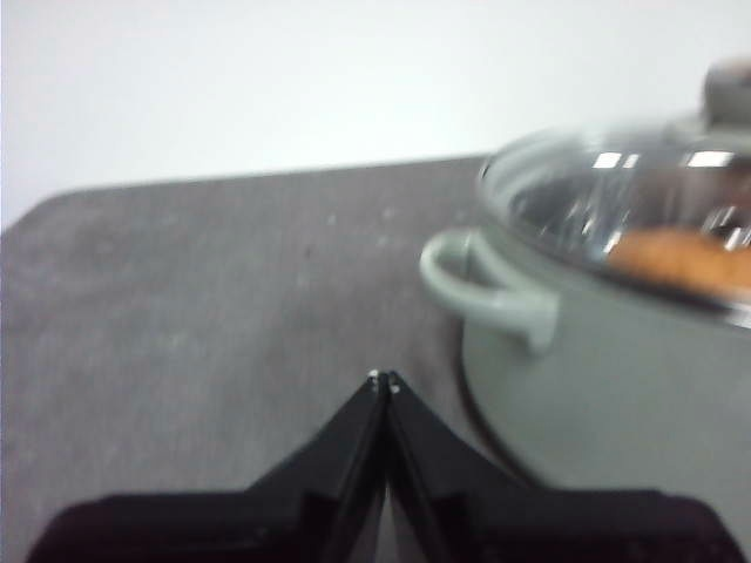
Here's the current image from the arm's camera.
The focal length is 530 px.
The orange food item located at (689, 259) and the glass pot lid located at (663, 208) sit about 9.0 centimetres from each other.
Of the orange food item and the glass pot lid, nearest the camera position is the orange food item.
